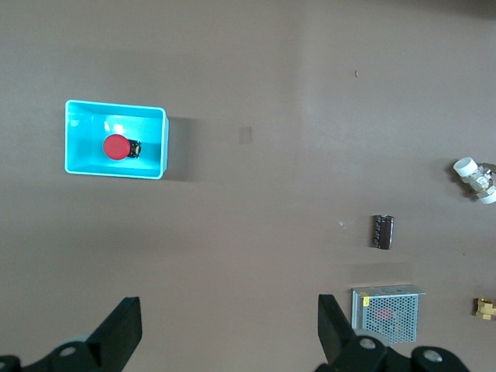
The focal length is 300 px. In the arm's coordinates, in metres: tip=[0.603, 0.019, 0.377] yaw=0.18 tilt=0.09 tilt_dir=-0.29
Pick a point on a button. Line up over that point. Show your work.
Button: pixel (117, 146)
Spot straight below the gripper: (228, 197)
Offset right in the picture ≈ -0.161 m
Offset up in the picture ≈ 0.092 m
Picture right, in the arm's axes = (cos(yaw), sin(yaw)) = (cos(0.18), sin(0.18)) = (0.984, 0.179)
Picture up, in the arm's axes = (-sin(yaw), cos(yaw)) = (-0.179, 0.984)
Move = offset right * picture right + offset up * picture up = -0.161 * (0.984, 0.179) + 0.092 * (-0.179, 0.984) = (-0.175, 0.062) m
Goal = tip + move = (0.603, 0.019) + (-0.175, 0.062) = (0.428, 0.081) m
Length of the move = sqrt((-0.175)^2 + 0.062^2) = 0.186 m
Lined up before the move (within 0.02 m)? 0.186 >= 0.02, so no
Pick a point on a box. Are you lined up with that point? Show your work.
Box: pixel (117, 105)
Spot straight below the gripper: (228, 197)
Offset right in the picture ≈ -0.161 m
Offset up in the picture ≈ 0.152 m
Picture right, in the arm's axes = (cos(yaw), sin(yaw)) = (cos(0.18), sin(0.18)) = (0.984, 0.179)
Picture up, in the arm's axes = (-sin(yaw), cos(yaw)) = (-0.179, 0.984)
Move = offset right * picture right + offset up * picture up = -0.161 * (0.984, 0.179) + 0.152 * (-0.179, 0.984) = (-0.186, 0.121) m
Goal = tip + move = (0.603, 0.019) + (-0.186, 0.121) = (0.417, 0.140) m
Length of the move = sqrt((-0.186)^2 + 0.121^2) = 0.222 m
Lined up (within 0.02 m)? 0.222 >= 0.02, so no
